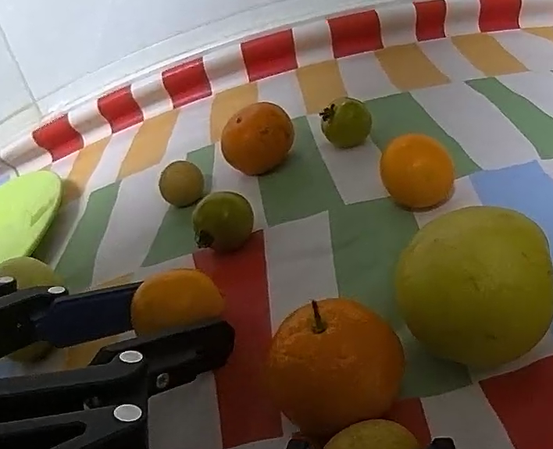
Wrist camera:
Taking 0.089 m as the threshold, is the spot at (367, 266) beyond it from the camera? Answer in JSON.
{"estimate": true}
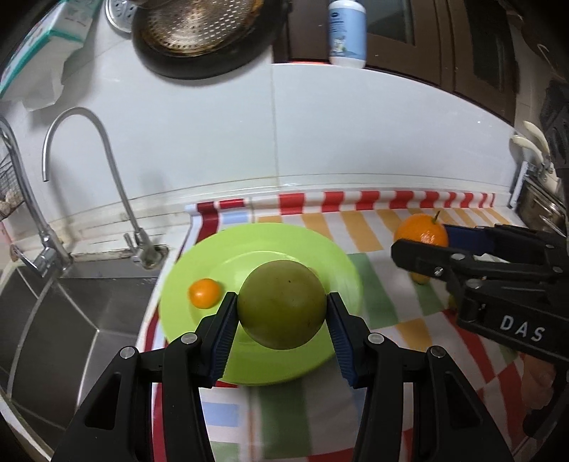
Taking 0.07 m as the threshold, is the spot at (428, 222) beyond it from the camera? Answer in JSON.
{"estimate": true}
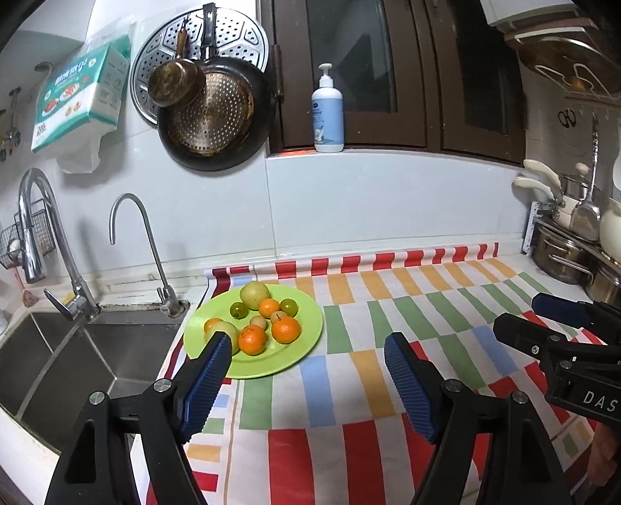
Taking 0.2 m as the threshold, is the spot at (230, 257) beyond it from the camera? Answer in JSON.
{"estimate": true}
